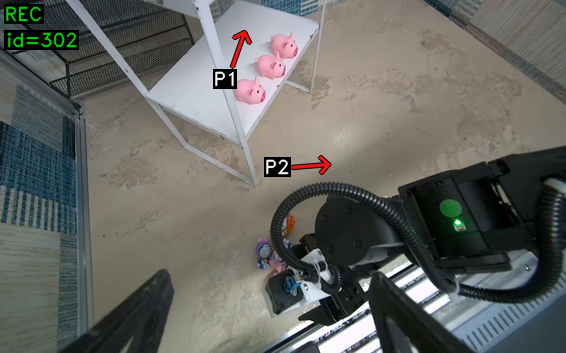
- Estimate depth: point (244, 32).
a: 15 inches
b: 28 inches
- a
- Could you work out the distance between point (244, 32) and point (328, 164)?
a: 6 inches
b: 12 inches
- b
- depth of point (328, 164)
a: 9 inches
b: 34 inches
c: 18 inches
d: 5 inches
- c
